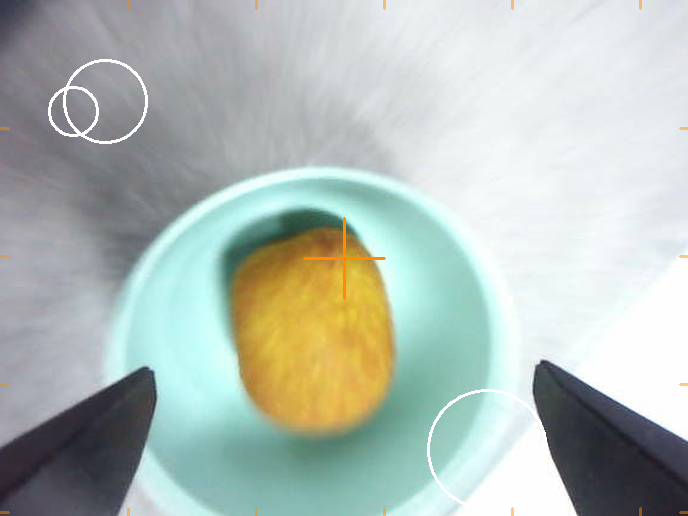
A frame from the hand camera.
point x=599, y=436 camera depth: 9.5 centimeters
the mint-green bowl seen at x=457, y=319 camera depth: 18.4 centimeters
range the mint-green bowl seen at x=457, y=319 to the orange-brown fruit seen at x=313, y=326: 5.0 centimeters
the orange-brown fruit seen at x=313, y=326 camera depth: 16.8 centimeters
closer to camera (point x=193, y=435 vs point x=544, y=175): Point x=193, y=435
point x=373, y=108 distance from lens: 20.2 centimeters
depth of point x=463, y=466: 18.1 centimeters
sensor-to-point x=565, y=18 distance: 20.5 centimeters
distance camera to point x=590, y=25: 20.7 centimeters
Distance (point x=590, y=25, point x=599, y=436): 17.3 centimeters
